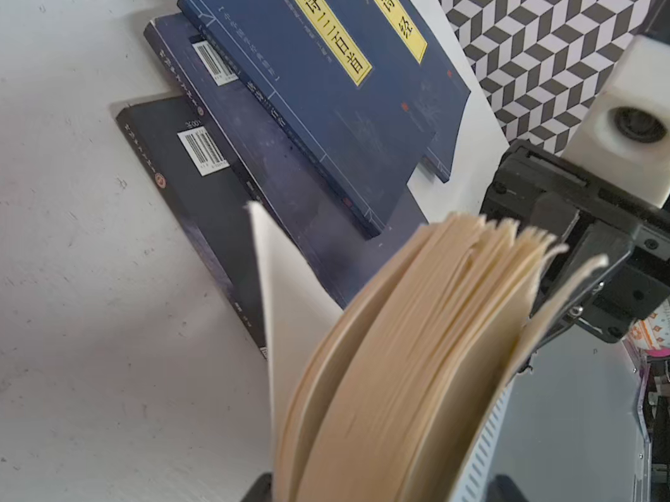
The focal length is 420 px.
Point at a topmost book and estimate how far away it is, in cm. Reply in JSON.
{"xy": [364, 93], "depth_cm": 36.9}
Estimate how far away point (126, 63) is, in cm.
28.1
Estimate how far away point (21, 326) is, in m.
0.207
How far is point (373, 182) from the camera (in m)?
0.351
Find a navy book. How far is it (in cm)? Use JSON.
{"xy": [204, 194], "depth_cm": 27.3}
